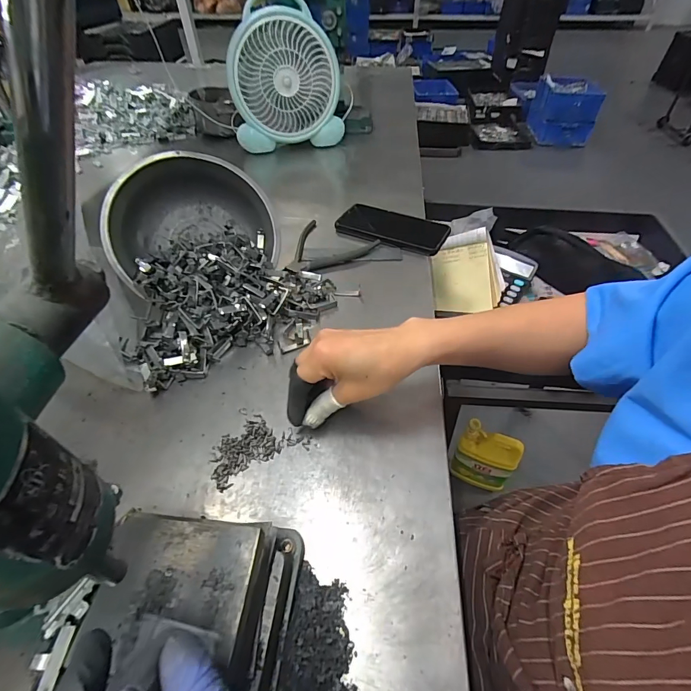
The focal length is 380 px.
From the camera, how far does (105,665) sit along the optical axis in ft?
0.535

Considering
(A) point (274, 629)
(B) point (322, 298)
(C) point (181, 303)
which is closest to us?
(A) point (274, 629)

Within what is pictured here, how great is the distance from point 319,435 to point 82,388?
24.7 centimetres

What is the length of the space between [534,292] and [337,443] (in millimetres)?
563

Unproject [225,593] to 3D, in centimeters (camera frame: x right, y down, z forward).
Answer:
(-6.5, 13.5, 20.9)

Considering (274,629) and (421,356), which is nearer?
(274,629)

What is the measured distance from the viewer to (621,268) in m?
0.654

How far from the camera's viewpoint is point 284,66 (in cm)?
70.0

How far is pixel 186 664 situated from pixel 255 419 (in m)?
0.215

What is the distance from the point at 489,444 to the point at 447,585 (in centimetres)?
69.9

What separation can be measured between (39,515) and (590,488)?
0.951 ft

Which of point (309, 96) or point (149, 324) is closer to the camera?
point (149, 324)

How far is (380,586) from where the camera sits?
0.855ft

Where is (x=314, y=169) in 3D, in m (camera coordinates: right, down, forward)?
(-0.065, -0.376, 0.802)

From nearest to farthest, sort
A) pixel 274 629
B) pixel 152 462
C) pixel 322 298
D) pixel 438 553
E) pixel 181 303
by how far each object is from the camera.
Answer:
pixel 274 629 < pixel 438 553 < pixel 152 462 < pixel 181 303 < pixel 322 298

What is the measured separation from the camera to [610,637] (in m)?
0.186

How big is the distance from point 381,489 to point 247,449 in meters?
0.121

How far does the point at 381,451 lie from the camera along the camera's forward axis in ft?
1.088

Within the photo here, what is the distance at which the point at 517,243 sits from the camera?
2.466 ft

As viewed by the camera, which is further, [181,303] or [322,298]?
[322,298]

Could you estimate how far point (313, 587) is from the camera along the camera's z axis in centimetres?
26.0

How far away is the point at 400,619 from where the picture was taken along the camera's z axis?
0.247 m

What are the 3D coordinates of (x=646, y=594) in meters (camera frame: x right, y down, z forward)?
(0.146, 0.120, 0.179)
